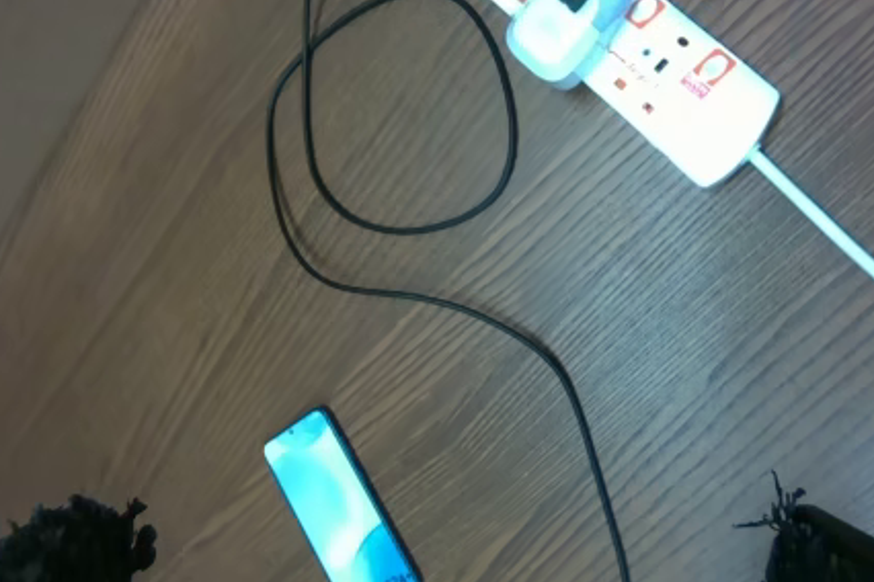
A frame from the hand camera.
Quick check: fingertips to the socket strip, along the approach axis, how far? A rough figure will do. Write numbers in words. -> three hundred twenty-one millimetres
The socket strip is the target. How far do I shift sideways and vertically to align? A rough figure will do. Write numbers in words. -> right one hundred thirty-one millimetres, up eighteen millimetres
